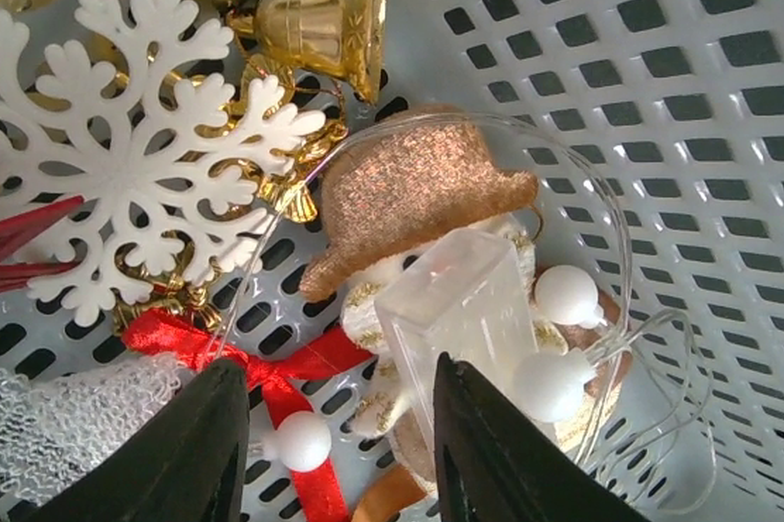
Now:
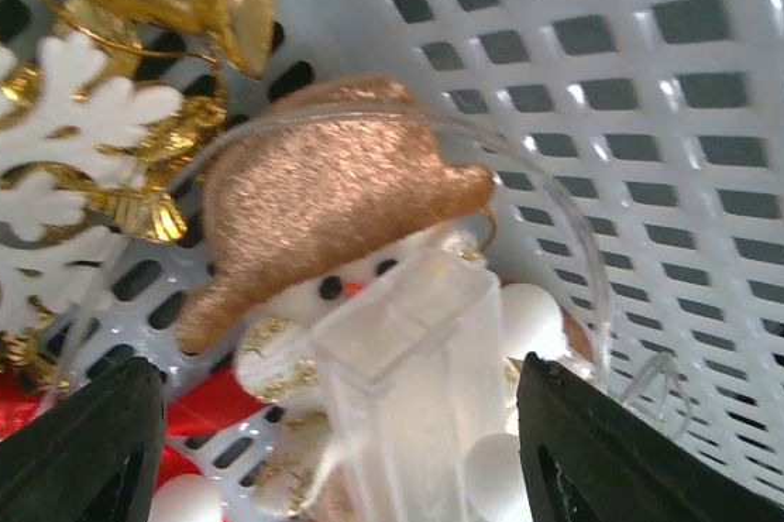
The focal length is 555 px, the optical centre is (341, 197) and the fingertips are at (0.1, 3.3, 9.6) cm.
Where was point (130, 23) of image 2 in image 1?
[288, 69]
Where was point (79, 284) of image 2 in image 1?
[242, 250]
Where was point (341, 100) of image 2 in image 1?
[420, 122]
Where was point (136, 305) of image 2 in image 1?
[275, 273]
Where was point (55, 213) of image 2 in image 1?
[237, 196]
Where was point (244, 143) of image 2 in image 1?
[350, 153]
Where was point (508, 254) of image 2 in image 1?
[557, 245]
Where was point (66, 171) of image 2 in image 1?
[249, 166]
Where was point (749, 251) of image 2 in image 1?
[735, 228]
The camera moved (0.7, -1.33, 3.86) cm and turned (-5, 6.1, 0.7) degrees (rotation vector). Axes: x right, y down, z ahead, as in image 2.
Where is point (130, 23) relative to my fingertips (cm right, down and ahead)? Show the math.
Match in image 1: (288, 69)
Lens distortion: small
Corrected for the turn = (288, 69) rotated by (5, -6.1, -0.7) degrees = (223, 15)
Shift in x = 223 - 130 = 93 px
Pixels from centre = 223 - 341 = -118 px
Depth = (focal length * move right - pixels from centre * move ahead) / shift = (555 * 0.7 - (-118) * 3.86) / 93 = (388.5 - (-455.48)) / 93 = 843.98 / 93 = 9.1 cm
Right of the camera = (x - centre x) * depth / focal length = (130 - 341) * 9.1 / 555 = -3.5 cm
Down from the camera = (y - centre y) * depth / focal length = (23 - 197) * 9.1 / 555 = -2.9 cm
Offset = (right, down, depth) - fingertips = (-3.5, -2.9, 9.1) - (0.1, 3.3, 9.6) = (-3.6, -6.2, -0.5) cm
Would the fingertips close on that exact spot? no
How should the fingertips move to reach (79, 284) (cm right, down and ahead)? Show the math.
Match in image 1: (242, 250)
Lens distortion: small
Corrected for the turn = (242, 250) rotated by (5, -6.1, -0.7) degrees = (181, 204)
Shift in x = 181 - 79 = 102 px
Pixels from centre = 181 - 341 = -160 px
Depth = (focal length * move right - pixels from centre * move ahead) / shift = (555 * 0.7 - (-160) * 3.86) / 102 = (388.5 - (-617.6)) / 102 = 1006.1 / 102 = 9.9 cm
Right of the camera = (x - centre x) * depth / focal length = (79 - 341) * 9.9 / 555 = -4.7 cm
Down from the camera = (y - centre y) * depth / focal length = (284 - 197) * 9.9 / 555 = 1.6 cm
Offset = (right, down, depth) - fingertips = (-4.7, 1.6, 9.9) - (0.1, 3.3, 9.6) = (-4.8, -1.7, 0.3) cm
Would the fingertips close on that exact spot? maybe
